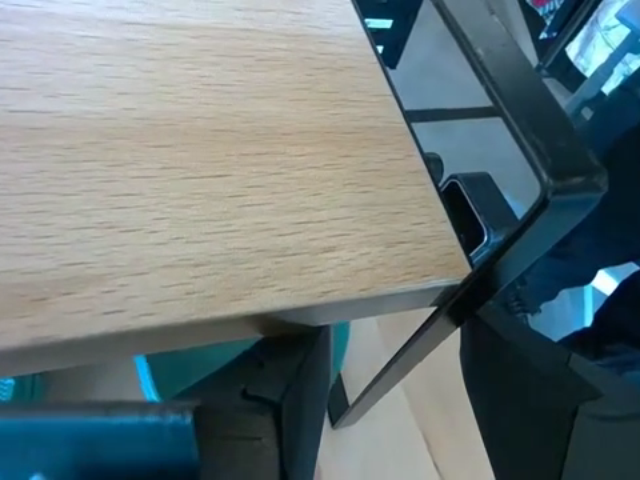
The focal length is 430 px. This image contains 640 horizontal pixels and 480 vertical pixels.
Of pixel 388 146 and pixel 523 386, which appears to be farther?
pixel 388 146

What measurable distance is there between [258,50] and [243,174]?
3.7 cm

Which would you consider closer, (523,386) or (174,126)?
(523,386)

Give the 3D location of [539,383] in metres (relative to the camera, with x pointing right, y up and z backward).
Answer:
(0.033, -0.022, -0.062)

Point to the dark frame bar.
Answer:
(400, 360)

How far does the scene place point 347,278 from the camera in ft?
0.266

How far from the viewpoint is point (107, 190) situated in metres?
0.080

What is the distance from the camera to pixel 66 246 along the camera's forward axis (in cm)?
7.4

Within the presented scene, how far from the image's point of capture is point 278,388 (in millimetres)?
63

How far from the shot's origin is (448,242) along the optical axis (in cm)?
9.0

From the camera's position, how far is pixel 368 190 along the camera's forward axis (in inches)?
3.62

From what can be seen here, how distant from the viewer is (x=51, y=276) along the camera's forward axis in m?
0.072

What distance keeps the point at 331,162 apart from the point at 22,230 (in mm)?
56

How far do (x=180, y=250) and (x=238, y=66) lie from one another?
0.049 metres

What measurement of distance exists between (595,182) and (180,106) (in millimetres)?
79

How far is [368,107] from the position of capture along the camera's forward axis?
0.104m

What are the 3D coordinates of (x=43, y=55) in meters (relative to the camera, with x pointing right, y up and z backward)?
(-0.055, 0.037, -0.092)

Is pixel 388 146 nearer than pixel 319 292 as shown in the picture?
No
